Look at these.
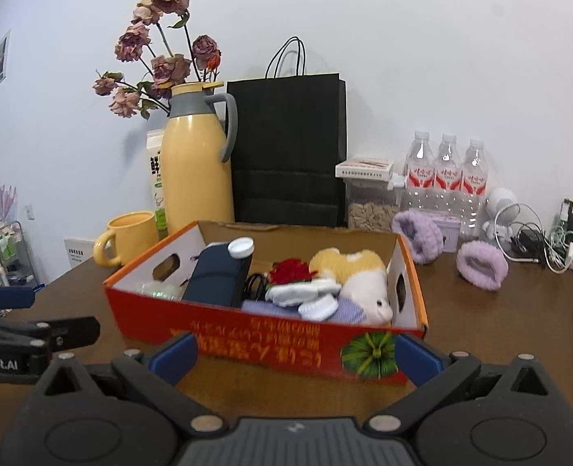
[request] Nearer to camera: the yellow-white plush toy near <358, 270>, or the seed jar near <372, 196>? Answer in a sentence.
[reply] Comparing the yellow-white plush toy near <358, 270> and the seed jar near <372, 196>, the smaller distance from the camera belongs to the yellow-white plush toy.
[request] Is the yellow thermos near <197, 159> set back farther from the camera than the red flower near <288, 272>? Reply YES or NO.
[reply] YES
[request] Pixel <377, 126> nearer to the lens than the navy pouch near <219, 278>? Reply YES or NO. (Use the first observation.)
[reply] NO
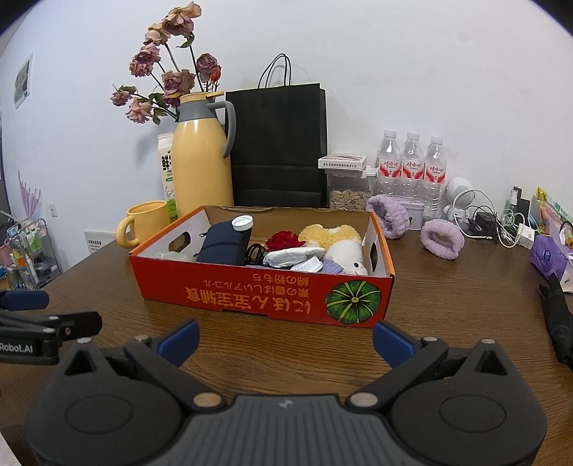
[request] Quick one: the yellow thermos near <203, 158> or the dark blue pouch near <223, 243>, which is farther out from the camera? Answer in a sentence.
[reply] Comparing how far the dark blue pouch near <223, 243> and the yellow thermos near <203, 158> are from the camera, the farther is the yellow thermos.
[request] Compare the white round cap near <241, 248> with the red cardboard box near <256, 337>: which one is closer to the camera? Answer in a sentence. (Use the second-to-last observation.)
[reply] The white round cap near <241, 248> and the red cardboard box near <256, 337> differ in depth, and the closer of them is the red cardboard box.
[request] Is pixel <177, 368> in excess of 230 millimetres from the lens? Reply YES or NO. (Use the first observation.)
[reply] NO
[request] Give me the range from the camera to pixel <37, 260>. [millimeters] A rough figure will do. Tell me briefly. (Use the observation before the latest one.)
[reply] The distance from the camera to pixel <37, 260> is 1323 millimetres.
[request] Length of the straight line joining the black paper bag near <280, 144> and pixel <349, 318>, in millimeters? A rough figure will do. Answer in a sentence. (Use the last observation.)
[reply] The 3D distance between the black paper bag near <280, 144> and pixel <349, 318> comes to 470 millimetres.
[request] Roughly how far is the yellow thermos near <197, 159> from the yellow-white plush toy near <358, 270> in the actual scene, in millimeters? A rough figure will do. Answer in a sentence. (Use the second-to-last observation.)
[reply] Measured point to point, the yellow thermos near <197, 159> and the yellow-white plush toy near <358, 270> are 338 millimetres apart.
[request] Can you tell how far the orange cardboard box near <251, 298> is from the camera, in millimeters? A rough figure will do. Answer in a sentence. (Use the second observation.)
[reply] The depth of the orange cardboard box near <251, 298> is 295 millimetres.
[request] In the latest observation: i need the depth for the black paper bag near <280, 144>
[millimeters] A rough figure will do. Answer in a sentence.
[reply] The black paper bag near <280, 144> has a depth from the camera of 596 millimetres.
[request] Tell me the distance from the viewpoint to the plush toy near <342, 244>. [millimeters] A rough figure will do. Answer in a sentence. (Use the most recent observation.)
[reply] In camera coordinates, the plush toy near <342, 244> has a depth of 373 millimetres.
